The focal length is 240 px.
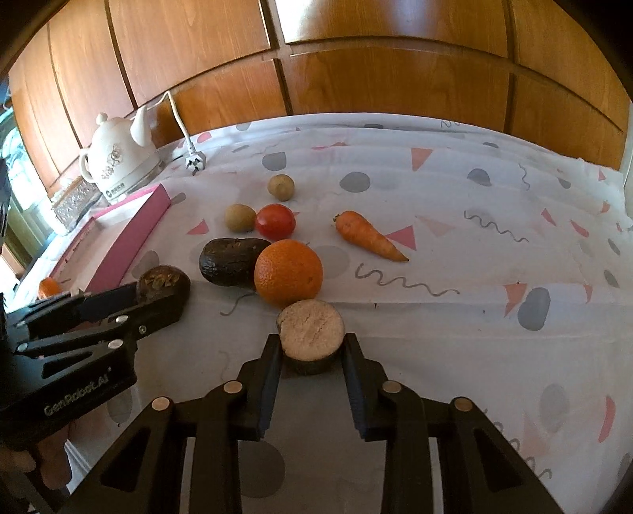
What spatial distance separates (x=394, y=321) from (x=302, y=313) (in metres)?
0.052

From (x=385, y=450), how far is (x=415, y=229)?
15.4cm

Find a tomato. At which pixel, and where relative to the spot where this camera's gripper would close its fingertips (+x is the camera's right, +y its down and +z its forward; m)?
(275, 223), offset (-0.026, -0.074, 0.045)

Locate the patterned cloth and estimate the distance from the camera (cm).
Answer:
(495,336), 10.6 cm

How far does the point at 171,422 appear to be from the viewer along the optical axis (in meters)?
0.058

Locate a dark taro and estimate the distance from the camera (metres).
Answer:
[232, 261], 0.145 metres

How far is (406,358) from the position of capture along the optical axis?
11.2 centimetres

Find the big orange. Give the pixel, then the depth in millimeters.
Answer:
(288, 272), 125 millimeters

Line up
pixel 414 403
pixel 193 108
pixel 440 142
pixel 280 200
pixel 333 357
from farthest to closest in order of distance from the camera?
pixel 193 108
pixel 440 142
pixel 280 200
pixel 333 357
pixel 414 403

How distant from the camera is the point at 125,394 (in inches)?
4.37

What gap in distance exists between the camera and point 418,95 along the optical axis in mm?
276

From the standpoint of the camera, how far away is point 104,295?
123mm

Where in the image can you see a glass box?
[75,204]

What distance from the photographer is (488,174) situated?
19.6 cm

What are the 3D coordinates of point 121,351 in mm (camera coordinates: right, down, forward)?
(-73, 29, 69)

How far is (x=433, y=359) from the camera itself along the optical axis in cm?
10.8

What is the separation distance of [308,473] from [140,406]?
0.107 meters

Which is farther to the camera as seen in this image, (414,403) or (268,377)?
(268,377)

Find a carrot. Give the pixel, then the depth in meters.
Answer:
(368,236), 0.161 meters

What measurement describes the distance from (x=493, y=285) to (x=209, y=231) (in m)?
0.232

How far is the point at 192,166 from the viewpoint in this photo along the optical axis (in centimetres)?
32.4

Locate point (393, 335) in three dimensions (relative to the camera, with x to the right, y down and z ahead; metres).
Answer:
(0.044, 0.032, 0.122)

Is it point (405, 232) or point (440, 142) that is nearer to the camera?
point (405, 232)
